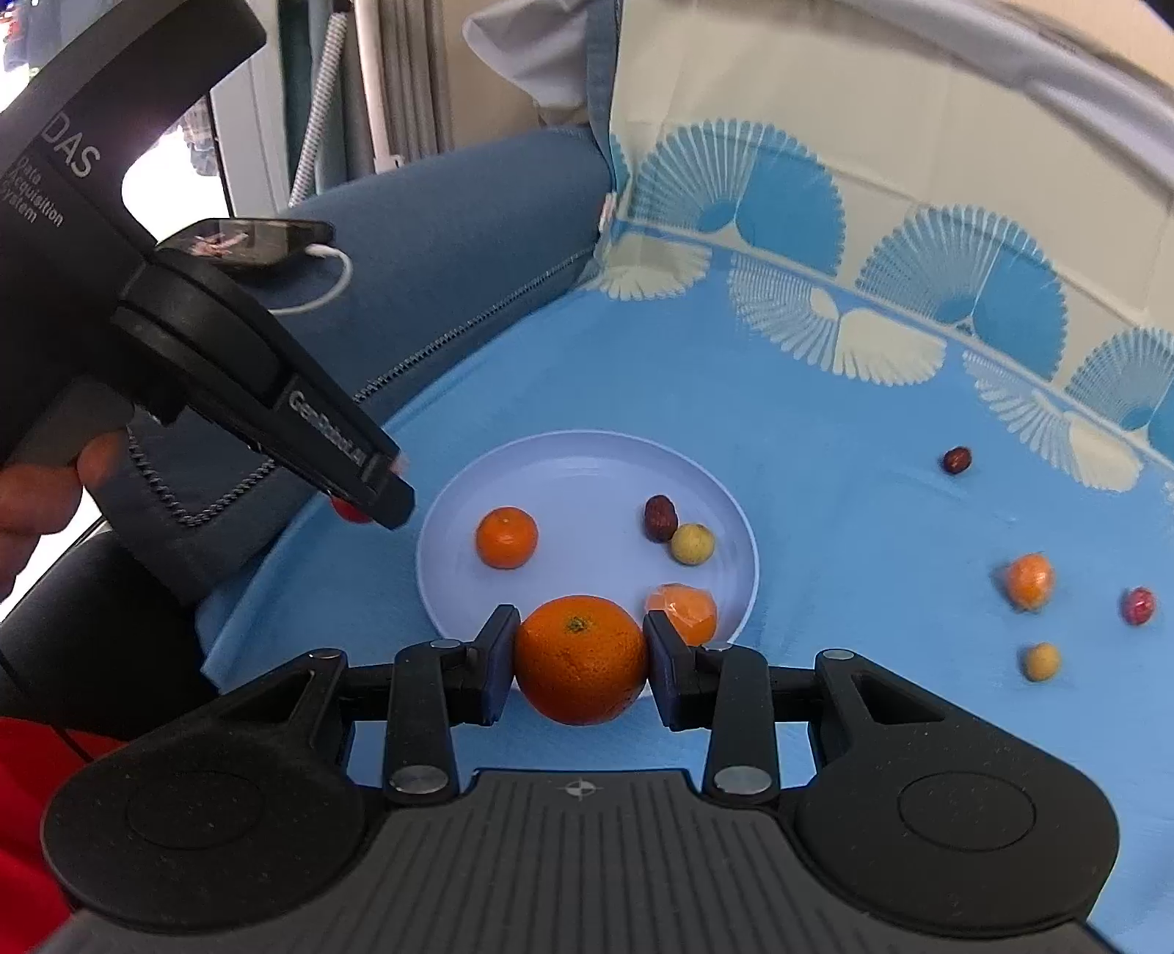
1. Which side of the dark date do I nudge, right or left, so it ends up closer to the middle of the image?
right
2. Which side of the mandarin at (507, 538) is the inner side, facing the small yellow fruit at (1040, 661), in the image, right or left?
right
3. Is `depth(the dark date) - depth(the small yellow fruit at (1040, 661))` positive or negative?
positive
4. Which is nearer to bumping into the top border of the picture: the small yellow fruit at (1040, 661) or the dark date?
the dark date
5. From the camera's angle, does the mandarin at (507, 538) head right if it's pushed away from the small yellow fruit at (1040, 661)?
no
